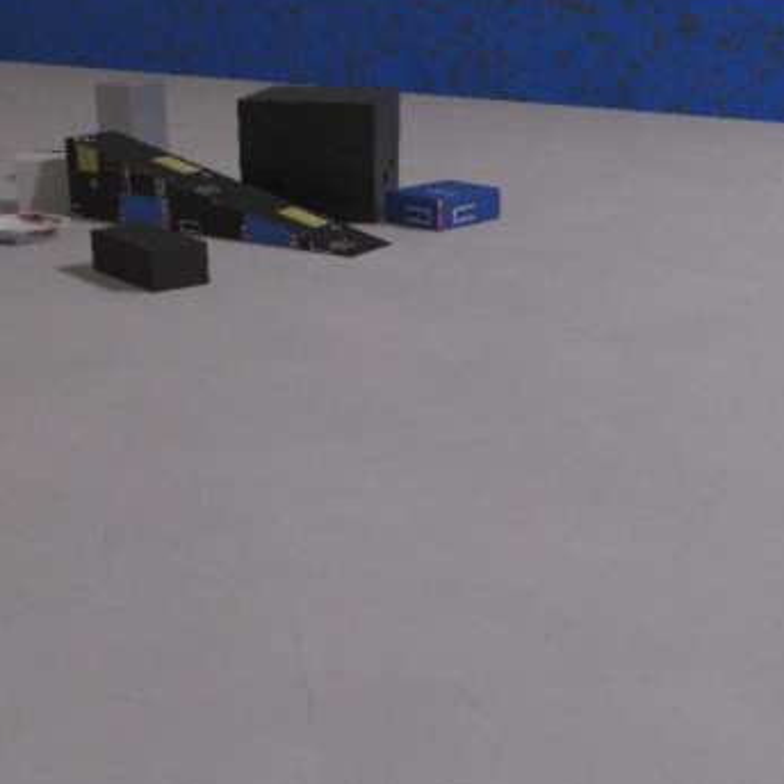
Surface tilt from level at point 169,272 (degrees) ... 90 deg
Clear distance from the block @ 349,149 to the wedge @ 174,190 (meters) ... 0.007m
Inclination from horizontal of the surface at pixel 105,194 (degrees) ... 90 deg
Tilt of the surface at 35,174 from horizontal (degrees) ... 90 deg
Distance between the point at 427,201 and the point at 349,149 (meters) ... 0.053m
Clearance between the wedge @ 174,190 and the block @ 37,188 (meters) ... 0.004m
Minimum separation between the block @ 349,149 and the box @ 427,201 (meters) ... 0.004m
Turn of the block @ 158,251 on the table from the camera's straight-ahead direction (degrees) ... 39 deg
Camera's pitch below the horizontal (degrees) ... 18 deg
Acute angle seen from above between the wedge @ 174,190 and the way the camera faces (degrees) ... 58 deg
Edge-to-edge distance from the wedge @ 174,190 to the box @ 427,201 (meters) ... 0.040m
